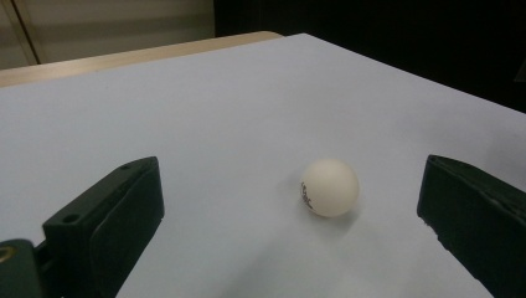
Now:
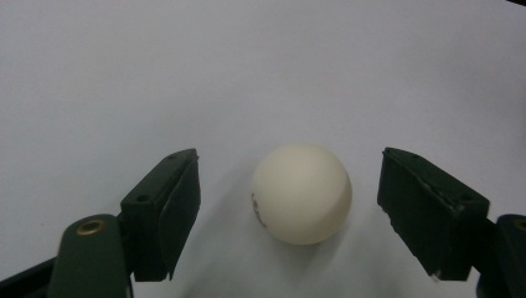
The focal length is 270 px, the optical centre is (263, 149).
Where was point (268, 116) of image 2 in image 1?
[305, 153]
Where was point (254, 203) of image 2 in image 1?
[304, 187]
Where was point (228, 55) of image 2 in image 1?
[277, 115]
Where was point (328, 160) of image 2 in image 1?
[346, 167]
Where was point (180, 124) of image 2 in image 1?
[249, 152]
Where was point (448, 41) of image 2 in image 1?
[430, 118]
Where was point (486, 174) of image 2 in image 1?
hidden
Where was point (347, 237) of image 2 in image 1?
[357, 224]
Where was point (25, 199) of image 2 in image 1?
[162, 182]
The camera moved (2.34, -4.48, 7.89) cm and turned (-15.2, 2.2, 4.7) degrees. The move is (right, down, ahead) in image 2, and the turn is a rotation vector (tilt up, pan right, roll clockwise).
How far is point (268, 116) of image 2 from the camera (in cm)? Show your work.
Match in image 1: (305, 153)
Lens distortion: small
Without the rotation = (305, 153) rotated by (15.2, -2.2, -4.7) degrees = (293, 77)
Disparity in y = 77 - 116 = -39 px
Pixels from centre = 77 - 149 = -72 px
Depth = (focal length × move down - pixels from centre × move ahead) / disparity = (270 × (-4.48) - (-72) × 7.89) / (-39) = (-1209.6 - (-568.08)) / (-39) = -641.52 / (-39) = 16.4 cm
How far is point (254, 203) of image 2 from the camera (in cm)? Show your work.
Match in image 1: (304, 187)
Lens distortion: small
Without the rotation = (304, 187) rotated by (15.2, -2.2, -4.7) degrees = (293, 112)
Disparity in y = 112 - 203 = -91 px
Pixels from centre = 112 - 149 = -37 px
Depth = (focal length × move down - pixels from centre × move ahead) / disparity = (270 × (-4.48) - (-37) × 7.89) / (-91) = (-1209.6 - (-291.93)) / (-91) = -917.67 / (-91) = 10.1 cm
